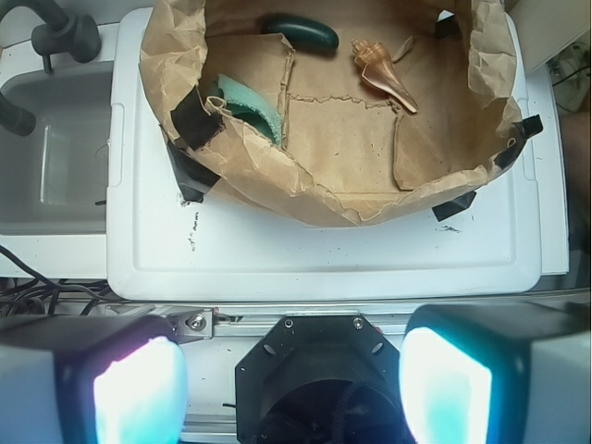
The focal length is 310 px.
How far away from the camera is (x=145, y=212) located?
29.0 cm

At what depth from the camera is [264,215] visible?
0.287 m

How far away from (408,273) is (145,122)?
29.2 centimetres

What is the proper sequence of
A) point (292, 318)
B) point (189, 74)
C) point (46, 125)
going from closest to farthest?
point (189, 74) → point (292, 318) → point (46, 125)

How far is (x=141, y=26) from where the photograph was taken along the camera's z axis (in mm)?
301

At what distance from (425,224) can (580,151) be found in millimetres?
196

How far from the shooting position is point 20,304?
0.307 metres

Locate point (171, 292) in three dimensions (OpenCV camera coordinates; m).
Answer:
(-0.103, 0.062, 0.285)

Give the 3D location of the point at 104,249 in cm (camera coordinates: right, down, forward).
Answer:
(-18.0, 2.3, 30.5)

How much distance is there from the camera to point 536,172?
28.8 cm

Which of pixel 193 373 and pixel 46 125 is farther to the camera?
pixel 46 125

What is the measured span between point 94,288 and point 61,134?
0.220m

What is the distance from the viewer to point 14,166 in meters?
0.352

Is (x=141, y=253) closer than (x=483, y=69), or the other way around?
(x=483, y=69)

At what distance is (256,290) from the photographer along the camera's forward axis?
284mm

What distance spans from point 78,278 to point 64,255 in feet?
0.095

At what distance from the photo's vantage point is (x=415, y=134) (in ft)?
0.932
